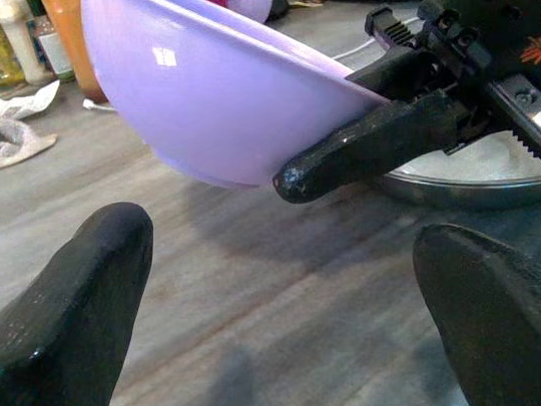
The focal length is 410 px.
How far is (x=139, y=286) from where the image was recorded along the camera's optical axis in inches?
3.55

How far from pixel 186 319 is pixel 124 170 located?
0.520 ft

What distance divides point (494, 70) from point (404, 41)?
0.040 m

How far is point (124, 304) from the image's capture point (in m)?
0.080

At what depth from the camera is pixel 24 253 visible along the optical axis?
231 mm

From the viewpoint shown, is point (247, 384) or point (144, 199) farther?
point (144, 199)

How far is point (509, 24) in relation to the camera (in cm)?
14.3

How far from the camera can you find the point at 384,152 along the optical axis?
0.462ft

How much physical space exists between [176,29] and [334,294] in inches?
4.62

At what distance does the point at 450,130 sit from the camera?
145 millimetres

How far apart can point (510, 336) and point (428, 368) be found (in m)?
0.083

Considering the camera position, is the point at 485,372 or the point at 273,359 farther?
the point at 273,359

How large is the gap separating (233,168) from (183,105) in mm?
30

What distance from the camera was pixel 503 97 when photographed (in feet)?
0.469

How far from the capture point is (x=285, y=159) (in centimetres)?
14.3

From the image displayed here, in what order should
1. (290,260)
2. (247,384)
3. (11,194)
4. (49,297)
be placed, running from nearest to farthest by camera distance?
(49,297) < (247,384) < (290,260) < (11,194)

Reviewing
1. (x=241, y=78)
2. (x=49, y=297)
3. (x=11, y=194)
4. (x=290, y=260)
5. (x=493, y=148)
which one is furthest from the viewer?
(x=11, y=194)

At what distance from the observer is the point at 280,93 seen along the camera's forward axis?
0.123m

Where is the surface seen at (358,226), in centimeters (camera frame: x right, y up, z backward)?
(4.3, -1.1, -20.3)

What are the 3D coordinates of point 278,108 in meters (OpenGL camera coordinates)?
(0.002, 0.029, -0.127)

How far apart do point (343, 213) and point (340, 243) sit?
23 millimetres

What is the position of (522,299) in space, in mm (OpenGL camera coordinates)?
(40, -15, -65)
